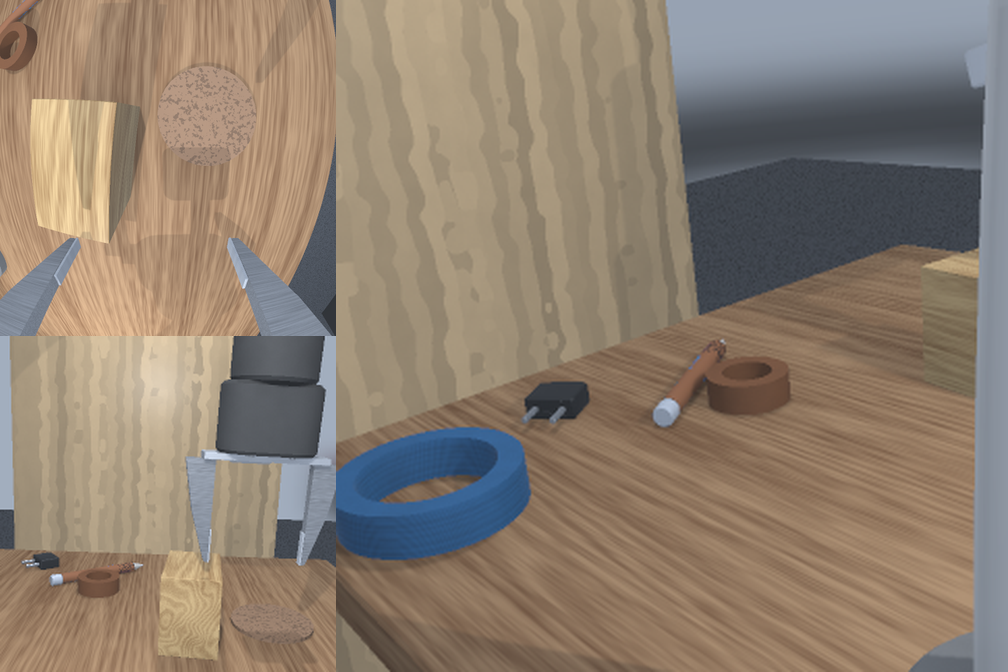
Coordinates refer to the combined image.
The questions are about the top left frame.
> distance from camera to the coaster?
Roughly 16.5 centimetres.
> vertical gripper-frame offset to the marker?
18.7 centimetres up.
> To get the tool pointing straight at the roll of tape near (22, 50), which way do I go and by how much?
13.2 centimetres to the left, then 13.8 centimetres up.
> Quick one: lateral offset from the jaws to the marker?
16.7 centimetres to the left.
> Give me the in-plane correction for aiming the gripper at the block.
3.8 centimetres to the left, then 4.0 centimetres up.
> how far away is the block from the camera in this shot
Roughly 10.3 centimetres.
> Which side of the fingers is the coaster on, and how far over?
4.3 centimetres to the right.
